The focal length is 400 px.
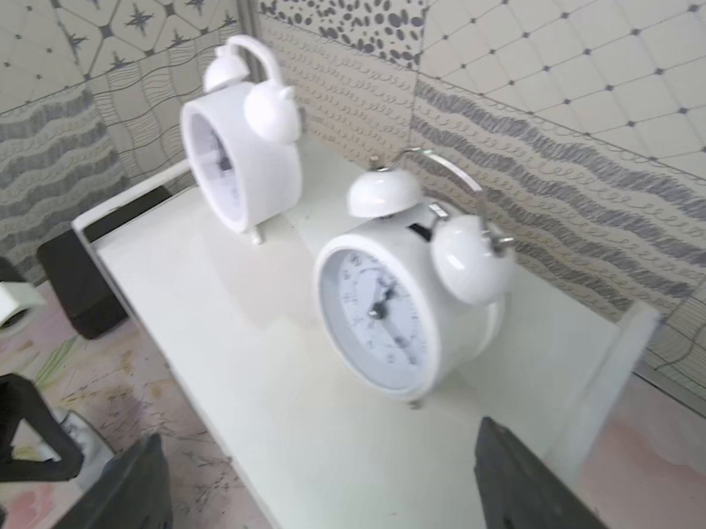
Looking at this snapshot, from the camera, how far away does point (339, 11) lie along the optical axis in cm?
61.3

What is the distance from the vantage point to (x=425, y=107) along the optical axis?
0.614 m

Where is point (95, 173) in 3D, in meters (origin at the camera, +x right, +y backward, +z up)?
(-0.469, -0.678, 0.155)

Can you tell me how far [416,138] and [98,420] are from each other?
0.606 meters

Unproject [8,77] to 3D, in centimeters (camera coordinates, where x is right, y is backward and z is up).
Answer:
(-49.4, -51.1, 25.0)

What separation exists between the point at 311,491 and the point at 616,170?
0.487 m

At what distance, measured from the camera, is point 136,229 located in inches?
11.13

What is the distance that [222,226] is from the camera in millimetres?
288

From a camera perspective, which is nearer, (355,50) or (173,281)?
(173,281)

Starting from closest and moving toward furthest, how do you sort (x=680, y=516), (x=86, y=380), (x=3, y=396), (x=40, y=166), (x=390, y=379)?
(x=390, y=379)
(x=3, y=396)
(x=680, y=516)
(x=86, y=380)
(x=40, y=166)

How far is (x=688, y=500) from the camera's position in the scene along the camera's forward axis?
1.676 feet

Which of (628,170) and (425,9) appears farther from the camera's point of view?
(425,9)

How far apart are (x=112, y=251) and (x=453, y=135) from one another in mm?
499

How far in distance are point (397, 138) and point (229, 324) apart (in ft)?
1.738

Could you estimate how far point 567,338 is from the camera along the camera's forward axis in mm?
241

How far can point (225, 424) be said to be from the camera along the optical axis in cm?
20.5

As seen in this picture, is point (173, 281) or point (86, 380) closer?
point (173, 281)

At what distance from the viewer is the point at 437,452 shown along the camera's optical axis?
0.203 meters

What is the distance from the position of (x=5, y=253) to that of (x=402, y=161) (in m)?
0.697

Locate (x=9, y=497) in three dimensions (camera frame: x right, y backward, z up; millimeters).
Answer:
(-413, -473, -259)

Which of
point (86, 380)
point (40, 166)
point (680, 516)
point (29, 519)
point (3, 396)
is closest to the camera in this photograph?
point (3, 396)

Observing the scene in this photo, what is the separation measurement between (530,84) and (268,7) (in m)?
0.502

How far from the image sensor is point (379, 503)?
0.621 ft
